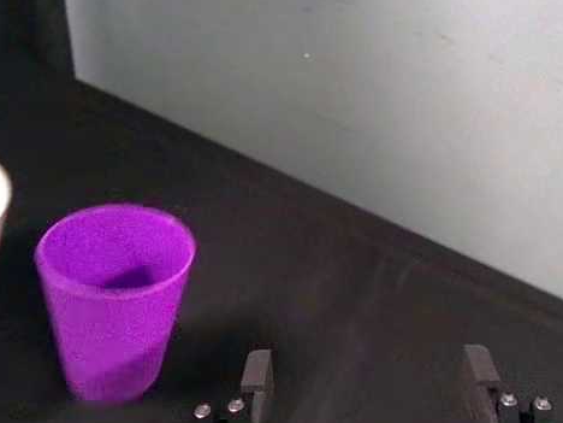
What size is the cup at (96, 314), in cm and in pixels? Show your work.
True span ≈ 9.6 cm
Edges: (73, 391), (130, 203)
Span in pixels = √((130 − 73)² + (391 − 203)²) = 196 px
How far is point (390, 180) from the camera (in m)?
0.761
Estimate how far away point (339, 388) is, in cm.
27.9
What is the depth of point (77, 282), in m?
0.231
